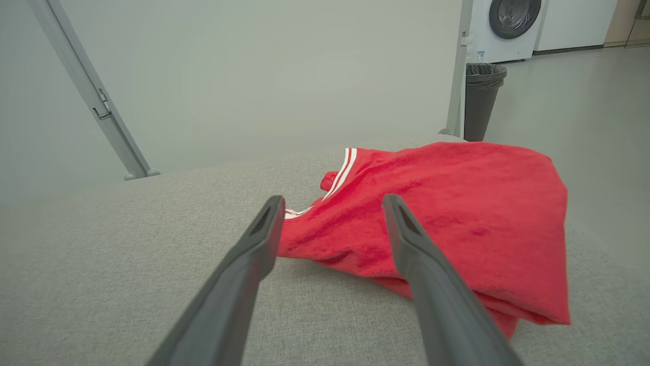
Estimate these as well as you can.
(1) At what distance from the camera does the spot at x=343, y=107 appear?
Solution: 693 millimeters.
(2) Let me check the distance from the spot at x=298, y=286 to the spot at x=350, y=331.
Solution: 57 millimeters.
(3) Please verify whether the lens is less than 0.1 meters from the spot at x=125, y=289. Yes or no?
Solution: No.
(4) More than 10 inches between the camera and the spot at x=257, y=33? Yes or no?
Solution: Yes.
